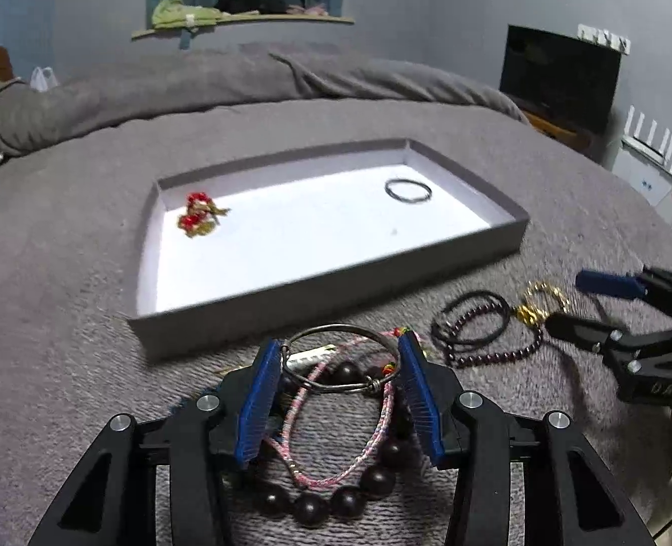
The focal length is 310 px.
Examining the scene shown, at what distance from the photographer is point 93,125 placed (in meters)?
0.54

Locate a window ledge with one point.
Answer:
(240, 19)

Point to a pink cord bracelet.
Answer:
[340, 446]

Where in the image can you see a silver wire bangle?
(340, 358)

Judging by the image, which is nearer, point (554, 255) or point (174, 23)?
point (554, 255)

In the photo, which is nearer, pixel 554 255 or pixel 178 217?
pixel 554 255

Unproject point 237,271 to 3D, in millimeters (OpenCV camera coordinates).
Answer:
(-70, -1, 213)

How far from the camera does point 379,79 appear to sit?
69.8 centimetres

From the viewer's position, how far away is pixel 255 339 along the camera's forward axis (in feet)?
0.55

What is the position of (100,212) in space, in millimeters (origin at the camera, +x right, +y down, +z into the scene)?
(-268, -67, 273)

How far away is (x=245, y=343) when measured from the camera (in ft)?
0.54

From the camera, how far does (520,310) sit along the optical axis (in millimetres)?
181

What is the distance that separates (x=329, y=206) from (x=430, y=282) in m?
0.12

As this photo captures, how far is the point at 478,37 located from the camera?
4.920 ft

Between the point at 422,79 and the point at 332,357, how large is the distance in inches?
33.80

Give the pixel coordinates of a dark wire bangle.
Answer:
(408, 190)

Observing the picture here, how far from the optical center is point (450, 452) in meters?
0.06

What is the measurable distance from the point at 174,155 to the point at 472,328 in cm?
44.3

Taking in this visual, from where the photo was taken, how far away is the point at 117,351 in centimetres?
15.3

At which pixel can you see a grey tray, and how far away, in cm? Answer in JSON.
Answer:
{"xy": [340, 281], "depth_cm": 16.6}

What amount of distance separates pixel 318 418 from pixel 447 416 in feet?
0.25

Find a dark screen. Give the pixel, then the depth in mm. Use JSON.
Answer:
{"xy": [559, 75], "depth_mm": 982}

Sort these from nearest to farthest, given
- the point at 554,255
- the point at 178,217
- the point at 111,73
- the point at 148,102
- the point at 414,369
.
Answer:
the point at 414,369 < the point at 554,255 < the point at 178,217 < the point at 148,102 < the point at 111,73
